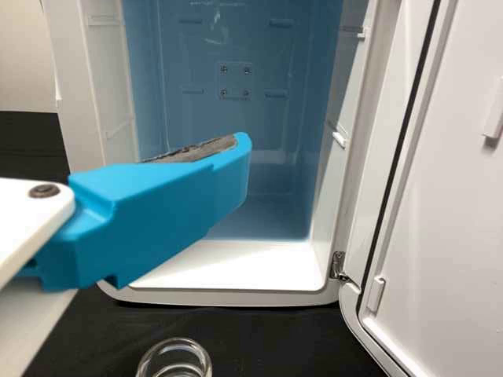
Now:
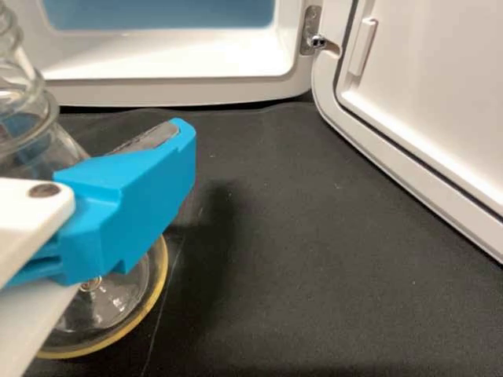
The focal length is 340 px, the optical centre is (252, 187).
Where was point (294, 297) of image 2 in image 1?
out of view
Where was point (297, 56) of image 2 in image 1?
[327, 279]
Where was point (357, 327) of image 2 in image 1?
out of view
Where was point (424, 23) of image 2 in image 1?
[417, 297]
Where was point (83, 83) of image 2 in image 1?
[167, 288]
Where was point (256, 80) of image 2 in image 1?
[295, 292]
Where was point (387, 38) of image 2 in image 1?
[393, 295]
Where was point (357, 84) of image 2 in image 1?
[374, 315]
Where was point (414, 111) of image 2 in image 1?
[419, 354]
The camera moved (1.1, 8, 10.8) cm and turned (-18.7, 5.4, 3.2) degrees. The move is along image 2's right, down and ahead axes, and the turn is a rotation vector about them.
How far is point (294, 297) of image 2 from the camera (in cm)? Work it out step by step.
Same point in image 1: out of view, so can't triangulate
Depth ≈ 19.4 cm
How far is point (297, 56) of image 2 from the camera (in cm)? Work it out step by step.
Same point in image 1: (327, 279)
Lens distortion: small
Without the rotation = (327, 279) rotated by (18.7, -5.4, -3.2) degrees = (294, 162)
Parallax in y = 162 − 56 = 106 px
Pixels from centre = 162 − 187 = -25 px
Depth = (focal length × move down − pixels from centre × move ahead) ÷ parallax = (340 × 8 − (-25) × 10.8) ÷ 106 = (2720 − (-270)) ÷ 106 = 2990 ÷ 106 = 28.2 cm
